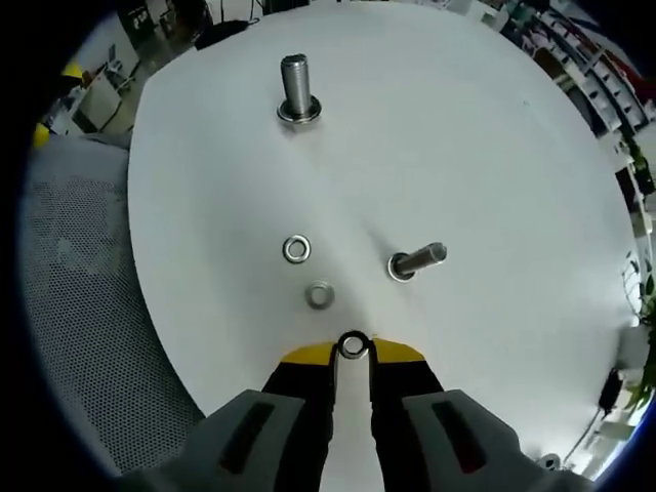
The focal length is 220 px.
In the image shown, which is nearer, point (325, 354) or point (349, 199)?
point (325, 354)

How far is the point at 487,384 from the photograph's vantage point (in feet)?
0.426

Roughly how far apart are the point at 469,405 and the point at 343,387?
0.340 ft

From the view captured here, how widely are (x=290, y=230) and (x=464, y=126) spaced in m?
0.209

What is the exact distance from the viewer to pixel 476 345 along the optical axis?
13.7cm

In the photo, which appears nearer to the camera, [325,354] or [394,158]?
[325,354]

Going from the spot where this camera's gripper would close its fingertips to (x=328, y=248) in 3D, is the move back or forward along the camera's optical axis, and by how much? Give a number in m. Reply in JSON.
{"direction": "forward", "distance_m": 0.020}

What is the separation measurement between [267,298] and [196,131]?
0.619 ft

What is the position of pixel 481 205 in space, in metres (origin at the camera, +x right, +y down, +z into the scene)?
(0.123, -0.036, 0.162)

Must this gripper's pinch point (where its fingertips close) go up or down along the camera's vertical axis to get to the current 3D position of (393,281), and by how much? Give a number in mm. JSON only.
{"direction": "up", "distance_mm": 31}

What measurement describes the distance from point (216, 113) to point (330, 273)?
20.6cm

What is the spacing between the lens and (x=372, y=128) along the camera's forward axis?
171 millimetres

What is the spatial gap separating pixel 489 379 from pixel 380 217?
0.174 metres

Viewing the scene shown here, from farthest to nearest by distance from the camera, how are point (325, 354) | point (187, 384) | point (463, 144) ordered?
point (463, 144) > point (187, 384) > point (325, 354)

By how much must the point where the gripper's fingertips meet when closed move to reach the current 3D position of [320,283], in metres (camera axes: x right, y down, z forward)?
(-0.026, -0.030, 0.015)

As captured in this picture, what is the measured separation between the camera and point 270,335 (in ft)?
0.438

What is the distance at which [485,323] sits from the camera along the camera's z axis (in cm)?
14.1

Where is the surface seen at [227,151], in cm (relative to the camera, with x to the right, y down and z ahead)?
(-10.4, -8.5, 16.1)

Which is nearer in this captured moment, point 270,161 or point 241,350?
point 241,350

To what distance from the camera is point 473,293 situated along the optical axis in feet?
0.479

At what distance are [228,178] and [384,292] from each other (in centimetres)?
15.2

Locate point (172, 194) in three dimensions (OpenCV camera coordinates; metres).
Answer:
(-0.157, -0.048, 0.151)

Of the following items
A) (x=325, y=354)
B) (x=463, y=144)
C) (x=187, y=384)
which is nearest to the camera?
(x=325, y=354)

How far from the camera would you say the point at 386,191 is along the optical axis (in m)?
0.159

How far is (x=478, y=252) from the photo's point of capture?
153mm

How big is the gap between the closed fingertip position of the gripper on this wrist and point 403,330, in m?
0.033

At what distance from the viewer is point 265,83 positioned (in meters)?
0.181
